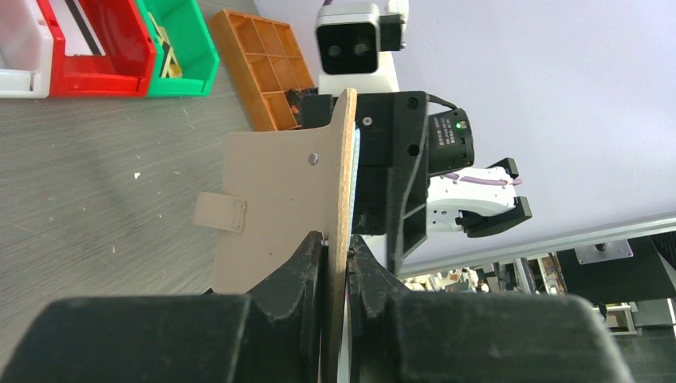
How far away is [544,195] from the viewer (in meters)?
0.80

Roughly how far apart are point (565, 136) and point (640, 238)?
1.178ft

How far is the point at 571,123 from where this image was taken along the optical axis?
0.73m

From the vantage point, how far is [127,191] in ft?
1.46

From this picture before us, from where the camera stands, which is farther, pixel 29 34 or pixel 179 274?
pixel 179 274

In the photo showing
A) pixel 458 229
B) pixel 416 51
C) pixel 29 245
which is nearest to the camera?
pixel 29 245

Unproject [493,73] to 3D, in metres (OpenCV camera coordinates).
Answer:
(0.346, -0.268, 0.760)

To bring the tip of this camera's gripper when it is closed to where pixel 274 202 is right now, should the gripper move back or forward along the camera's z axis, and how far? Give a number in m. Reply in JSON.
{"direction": "forward", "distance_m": 0.035}

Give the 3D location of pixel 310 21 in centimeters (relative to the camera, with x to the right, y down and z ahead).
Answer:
(-6.9, -43.2, 86.3)

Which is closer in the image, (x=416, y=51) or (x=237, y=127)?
(x=237, y=127)

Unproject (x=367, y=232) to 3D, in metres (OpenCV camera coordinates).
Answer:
(0.021, 0.028, 0.246)

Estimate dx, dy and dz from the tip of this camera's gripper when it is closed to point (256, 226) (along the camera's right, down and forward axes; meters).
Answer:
(-0.043, 0.000, 0.041)

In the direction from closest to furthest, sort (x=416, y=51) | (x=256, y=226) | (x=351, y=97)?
(x=351, y=97)
(x=256, y=226)
(x=416, y=51)

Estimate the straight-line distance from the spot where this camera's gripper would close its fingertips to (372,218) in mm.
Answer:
98

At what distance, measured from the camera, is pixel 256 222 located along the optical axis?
0.627 feet

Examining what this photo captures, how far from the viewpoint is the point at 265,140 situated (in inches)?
7.84

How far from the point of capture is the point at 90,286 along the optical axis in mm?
379

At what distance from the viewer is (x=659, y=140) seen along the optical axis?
27.12 inches

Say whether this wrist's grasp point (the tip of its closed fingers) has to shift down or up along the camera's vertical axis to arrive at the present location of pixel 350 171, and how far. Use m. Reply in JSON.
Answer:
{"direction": "up", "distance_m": 0.026}

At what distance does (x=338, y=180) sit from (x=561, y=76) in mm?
791

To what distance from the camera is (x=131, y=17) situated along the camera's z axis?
1.453 ft

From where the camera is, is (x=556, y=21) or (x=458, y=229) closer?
(x=458, y=229)

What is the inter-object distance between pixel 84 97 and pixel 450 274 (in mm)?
1366

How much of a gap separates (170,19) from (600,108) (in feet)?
2.76

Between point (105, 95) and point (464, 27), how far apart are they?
699mm

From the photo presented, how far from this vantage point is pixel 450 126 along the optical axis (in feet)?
1.01

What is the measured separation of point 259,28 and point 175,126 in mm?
367
